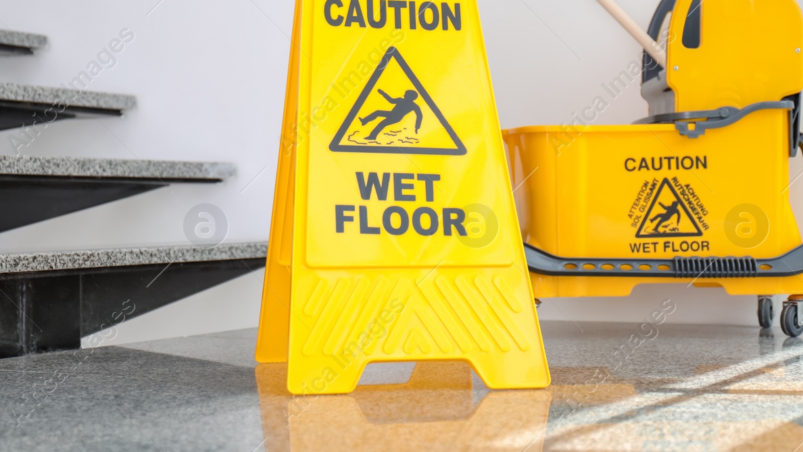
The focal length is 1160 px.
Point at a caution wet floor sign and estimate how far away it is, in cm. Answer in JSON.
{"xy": [393, 175], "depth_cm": 149.6}
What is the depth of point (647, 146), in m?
1.84
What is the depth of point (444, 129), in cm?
152.1
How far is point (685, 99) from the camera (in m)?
1.85
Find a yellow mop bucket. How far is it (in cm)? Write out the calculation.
Position in the image: (685, 163)
Opposite edges: (585, 293), (799, 7)
Apparent size = sqrt((799 - 585)^2 + (293 - 7)^2) = 357 px
Physical size ≈ 56.3 cm
Depth = focal length * physical size / apparent size = 1160 * 56.3 / 357 = 182.9 cm
